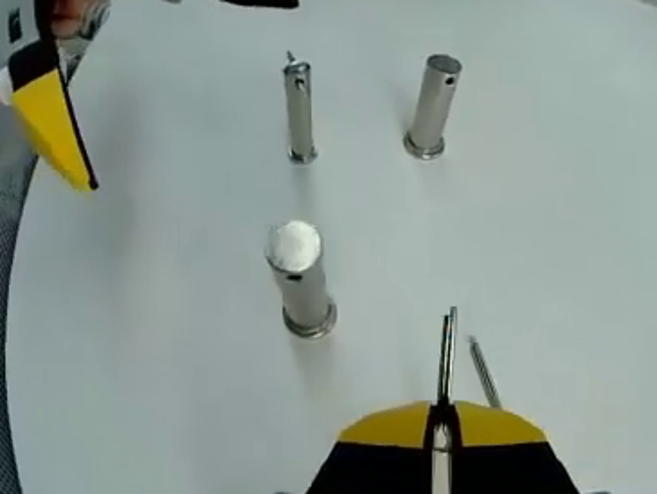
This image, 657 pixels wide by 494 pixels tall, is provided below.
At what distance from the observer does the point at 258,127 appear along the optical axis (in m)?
0.25

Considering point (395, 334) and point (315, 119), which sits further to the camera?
point (315, 119)

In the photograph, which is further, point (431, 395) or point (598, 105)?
point (598, 105)

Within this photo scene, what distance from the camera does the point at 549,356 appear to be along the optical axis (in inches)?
6.49

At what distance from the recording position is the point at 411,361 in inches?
6.65

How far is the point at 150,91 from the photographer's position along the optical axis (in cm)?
27.4

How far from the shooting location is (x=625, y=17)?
1.349ft

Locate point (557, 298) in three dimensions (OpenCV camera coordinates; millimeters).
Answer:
(123, 29, 180)

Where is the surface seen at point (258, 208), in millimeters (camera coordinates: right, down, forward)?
(-40, -21, 214)

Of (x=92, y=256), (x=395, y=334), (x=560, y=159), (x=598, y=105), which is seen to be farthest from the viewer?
(x=598, y=105)

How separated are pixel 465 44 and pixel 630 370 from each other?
0.31m

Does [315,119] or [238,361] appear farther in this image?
[315,119]

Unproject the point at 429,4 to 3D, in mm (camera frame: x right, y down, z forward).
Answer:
(96, -265, 347)

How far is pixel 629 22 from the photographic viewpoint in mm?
399

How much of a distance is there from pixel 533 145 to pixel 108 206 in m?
0.29

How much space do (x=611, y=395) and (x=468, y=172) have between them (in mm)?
160

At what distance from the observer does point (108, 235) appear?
0.682 ft

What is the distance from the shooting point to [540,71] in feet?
0.95

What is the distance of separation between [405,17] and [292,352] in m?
0.33

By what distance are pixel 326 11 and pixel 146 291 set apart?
30.4 cm

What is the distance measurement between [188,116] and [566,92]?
0.32 m

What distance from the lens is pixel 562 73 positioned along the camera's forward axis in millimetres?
290

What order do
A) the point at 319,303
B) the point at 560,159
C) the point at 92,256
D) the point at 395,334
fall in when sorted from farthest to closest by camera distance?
1. the point at 560,159
2. the point at 92,256
3. the point at 395,334
4. the point at 319,303
